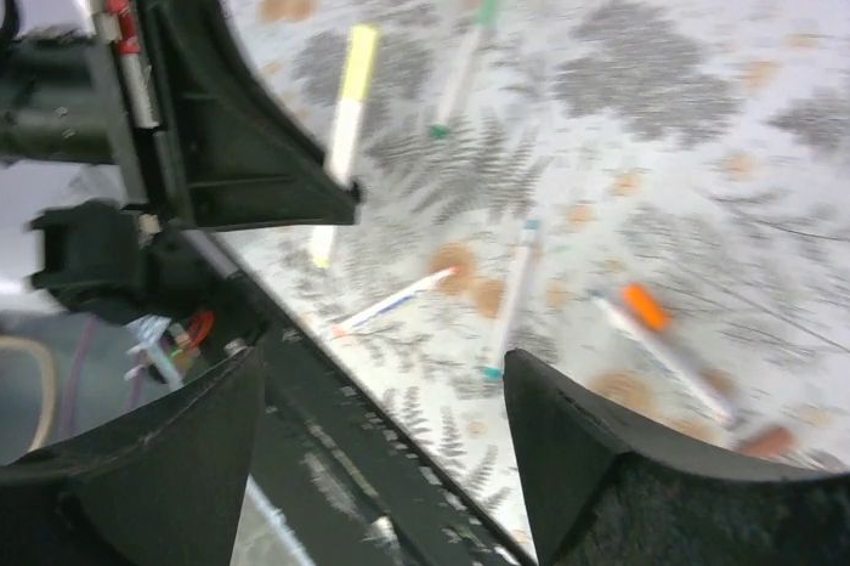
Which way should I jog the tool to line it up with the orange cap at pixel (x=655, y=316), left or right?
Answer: Right, I think.
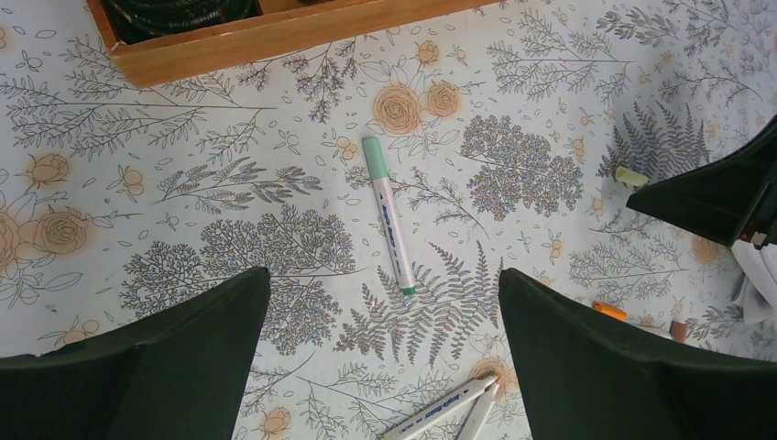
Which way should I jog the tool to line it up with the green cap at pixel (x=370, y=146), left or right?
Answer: Left, I think.
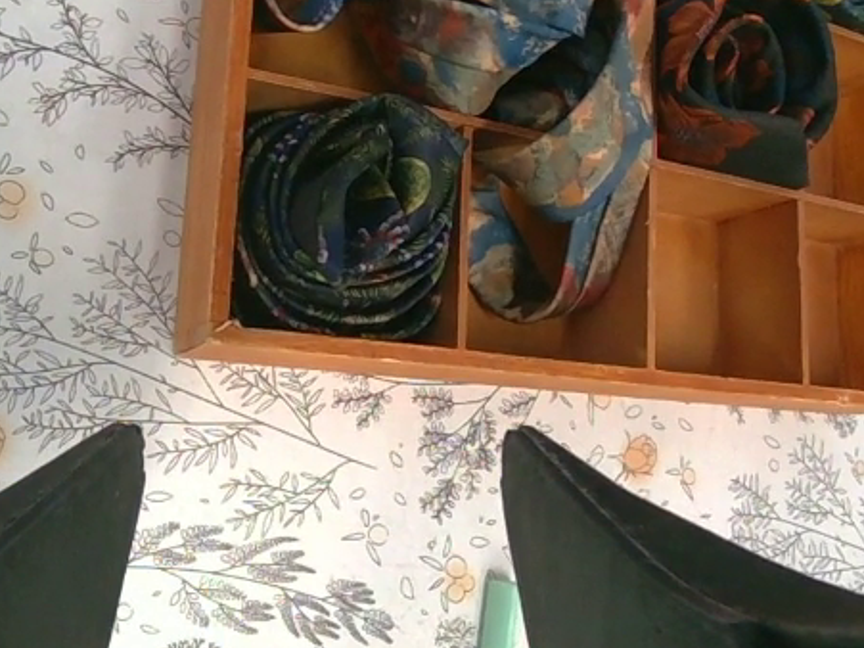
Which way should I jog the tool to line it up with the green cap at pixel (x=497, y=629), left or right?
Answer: Right, I think.
